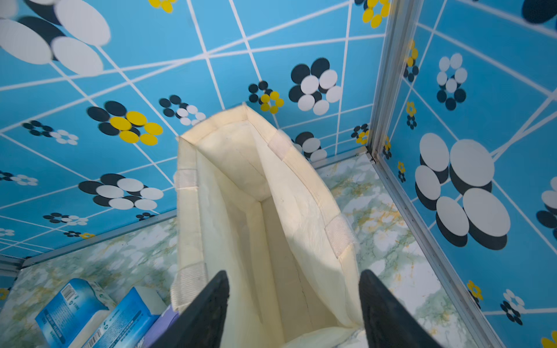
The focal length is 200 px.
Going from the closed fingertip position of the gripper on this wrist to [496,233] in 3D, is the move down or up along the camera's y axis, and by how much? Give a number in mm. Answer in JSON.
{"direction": "down", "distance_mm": 46}

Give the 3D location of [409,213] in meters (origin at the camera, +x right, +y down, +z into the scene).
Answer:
(0.303, 0.103, 0.493)

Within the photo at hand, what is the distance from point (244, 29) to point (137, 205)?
56.5cm

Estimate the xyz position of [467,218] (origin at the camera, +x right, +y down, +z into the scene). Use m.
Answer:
(0.336, 0.085, 0.367)

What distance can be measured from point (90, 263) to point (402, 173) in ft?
2.96

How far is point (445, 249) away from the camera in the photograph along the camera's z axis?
1.479 feet

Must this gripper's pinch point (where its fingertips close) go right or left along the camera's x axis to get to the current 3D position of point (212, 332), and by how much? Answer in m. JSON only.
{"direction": "left", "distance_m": 0.033}

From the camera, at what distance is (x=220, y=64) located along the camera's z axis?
0.37 metres

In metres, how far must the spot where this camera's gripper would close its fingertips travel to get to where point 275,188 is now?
0.20

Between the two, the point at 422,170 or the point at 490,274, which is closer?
the point at 490,274

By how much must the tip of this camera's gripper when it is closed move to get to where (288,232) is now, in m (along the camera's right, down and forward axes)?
(-0.002, 0.034, 0.189)

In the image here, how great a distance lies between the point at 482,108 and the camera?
0.932 ft

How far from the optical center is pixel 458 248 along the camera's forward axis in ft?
1.36

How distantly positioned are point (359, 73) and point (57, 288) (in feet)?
3.04

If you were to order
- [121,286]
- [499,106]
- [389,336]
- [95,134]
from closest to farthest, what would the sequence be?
[389,336]
[499,106]
[95,134]
[121,286]

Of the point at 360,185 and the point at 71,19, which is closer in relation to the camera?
the point at 71,19

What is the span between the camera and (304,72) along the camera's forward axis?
42.0 centimetres

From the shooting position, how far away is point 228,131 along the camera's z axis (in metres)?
0.37

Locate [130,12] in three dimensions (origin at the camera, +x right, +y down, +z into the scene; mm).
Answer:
(-237, -219, 289)

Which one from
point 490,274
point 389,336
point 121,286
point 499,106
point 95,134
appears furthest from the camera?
point 121,286

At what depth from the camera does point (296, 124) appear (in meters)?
0.52

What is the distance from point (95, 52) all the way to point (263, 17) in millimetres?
277

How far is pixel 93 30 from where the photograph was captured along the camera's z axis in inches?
11.60

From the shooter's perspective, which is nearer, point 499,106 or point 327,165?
point 499,106

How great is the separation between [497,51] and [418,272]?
1.249 feet

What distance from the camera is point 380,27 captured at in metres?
0.39

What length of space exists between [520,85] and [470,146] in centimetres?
10.8
